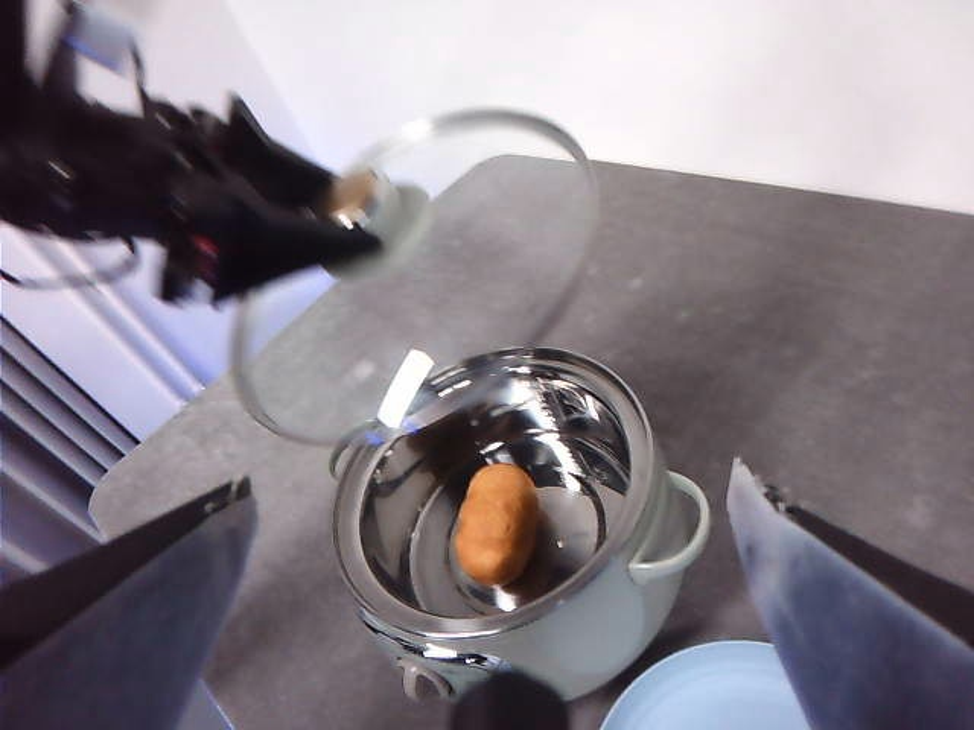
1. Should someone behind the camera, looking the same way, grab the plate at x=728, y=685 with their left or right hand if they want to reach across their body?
left
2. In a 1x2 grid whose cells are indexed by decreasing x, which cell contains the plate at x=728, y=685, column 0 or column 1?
column 0
